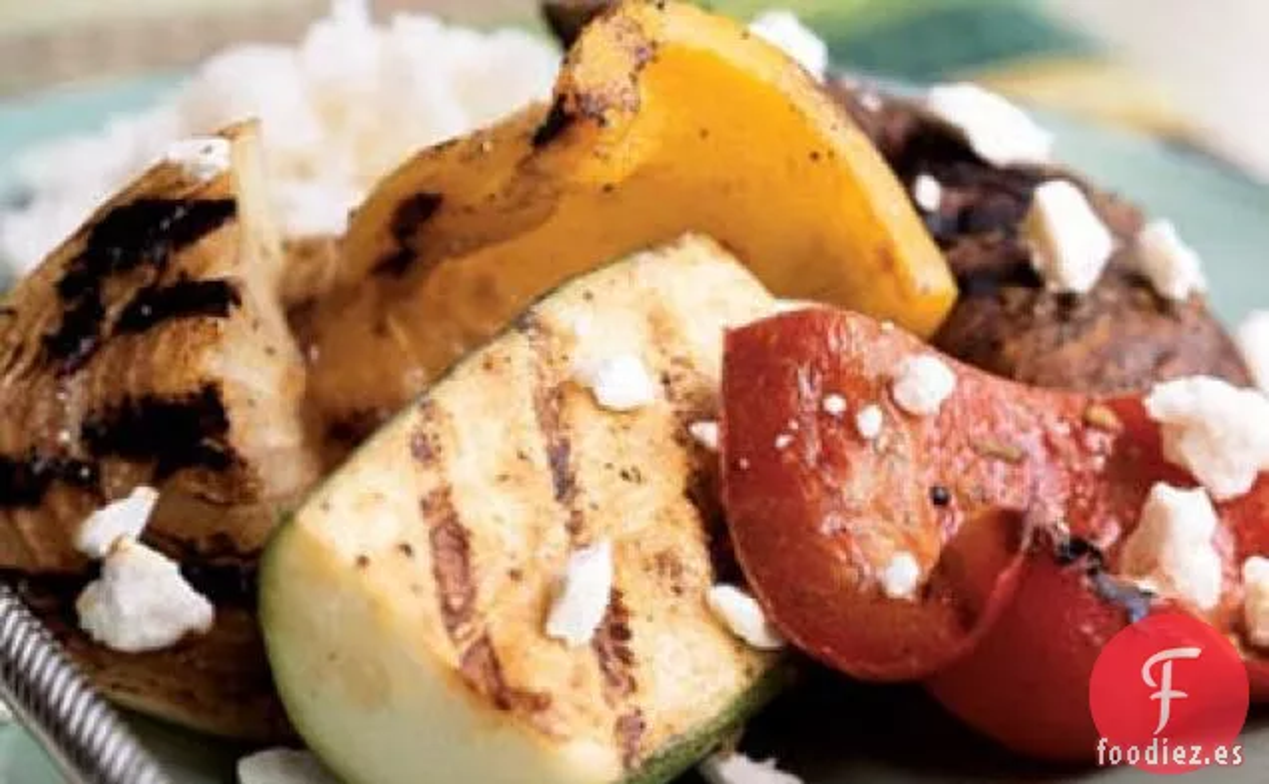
The range from the camera to the crumbled feta cheese @ (140, 601) is 40.2 centimeters.
The camera depth at the grilled vegetable @ (958, 523) is 40.1 centimeters.
The straight-line distance between the spot at (1004, 234) and the grilled vegetable @ (958, 523) is 7.5 centimeters.
Of the spot at (24, 134) and the feta crumb on zucchini @ (583, 595), the one nearer the lens is the feta crumb on zucchini @ (583, 595).
The camera is separated from the spot at (1004, 234) by 46.6 centimeters.
The vector from the feta crumb on zucchini @ (583, 595) to the crumbled feta cheese @ (140, 601) has a length of 5.4 centimeters.
The spot at (533, 649) lies at roughly 37.9 centimeters from the camera.
The z-distance from the camera to the spot at (1090, 411) is 42.0 centimeters.
